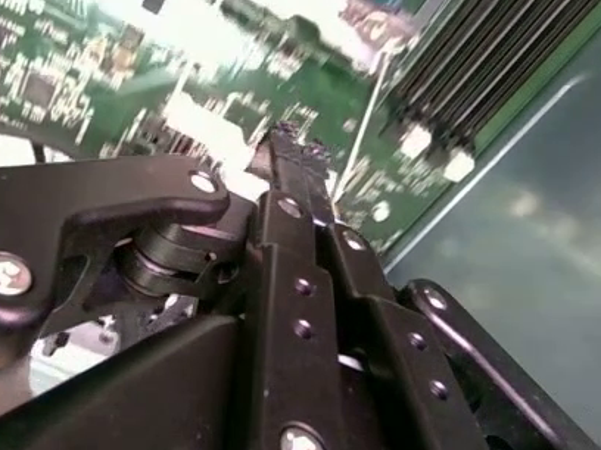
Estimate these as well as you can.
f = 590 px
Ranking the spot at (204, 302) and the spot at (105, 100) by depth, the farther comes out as the spot at (105, 100).
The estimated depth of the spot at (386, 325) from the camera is four inches.
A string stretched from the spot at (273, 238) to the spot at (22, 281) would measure two inches.
